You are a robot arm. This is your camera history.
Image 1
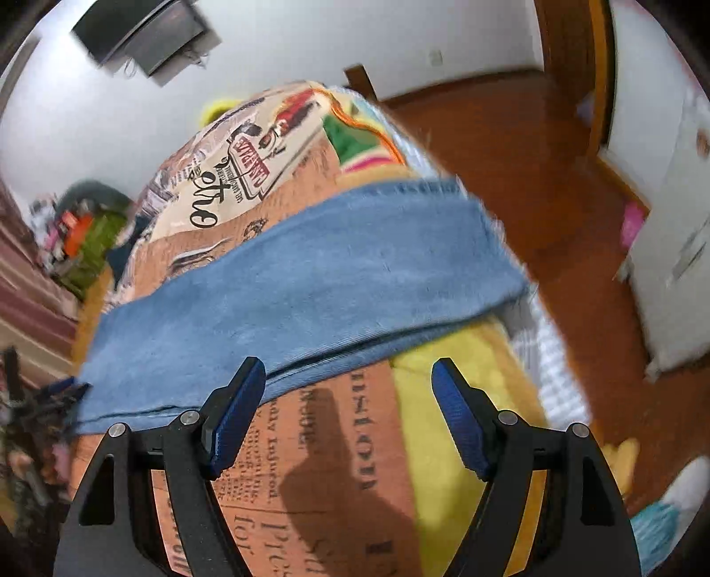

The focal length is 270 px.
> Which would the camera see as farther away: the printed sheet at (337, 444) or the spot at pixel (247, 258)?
The spot at pixel (247, 258).
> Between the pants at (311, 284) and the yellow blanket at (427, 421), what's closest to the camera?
The yellow blanket.
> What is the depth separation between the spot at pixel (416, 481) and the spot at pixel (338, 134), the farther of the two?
229 mm.
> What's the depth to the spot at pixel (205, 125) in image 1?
1167 mm.
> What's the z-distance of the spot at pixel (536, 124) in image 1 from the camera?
931 mm.
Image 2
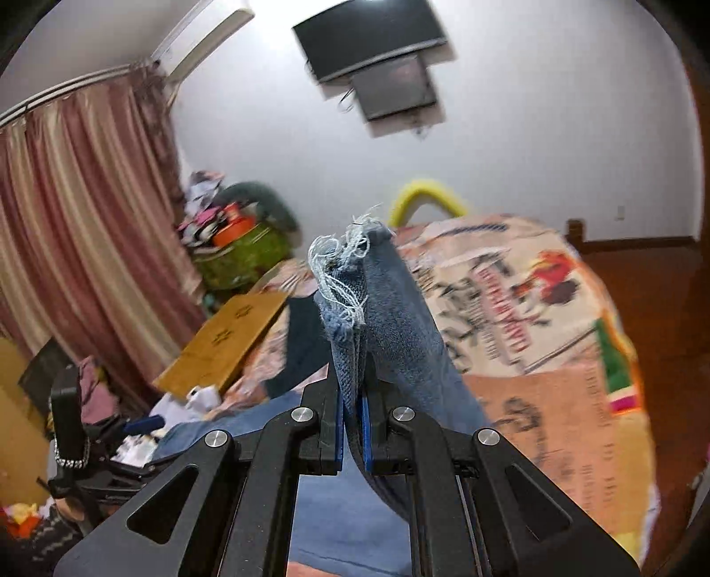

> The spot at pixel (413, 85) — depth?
1001 mm.
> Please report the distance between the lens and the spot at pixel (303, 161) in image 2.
1522 mm.
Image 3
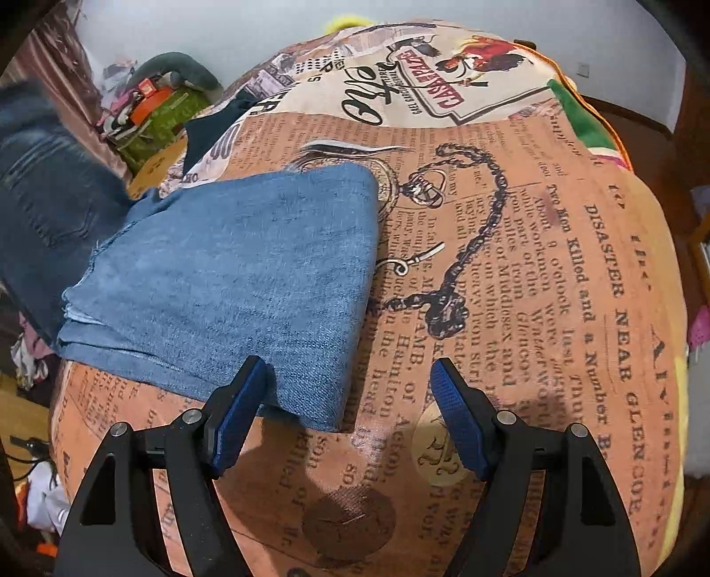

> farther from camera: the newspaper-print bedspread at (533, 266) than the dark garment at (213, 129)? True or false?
False.
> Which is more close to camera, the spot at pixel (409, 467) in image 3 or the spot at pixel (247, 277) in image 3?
The spot at pixel (409, 467) in image 3.
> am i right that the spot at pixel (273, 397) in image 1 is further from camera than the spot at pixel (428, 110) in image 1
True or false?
False.
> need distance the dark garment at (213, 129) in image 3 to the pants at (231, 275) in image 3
503 mm.
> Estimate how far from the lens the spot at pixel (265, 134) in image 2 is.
1476 mm.
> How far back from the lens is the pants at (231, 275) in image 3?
148 mm.
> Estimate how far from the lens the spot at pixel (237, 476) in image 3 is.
95 mm.
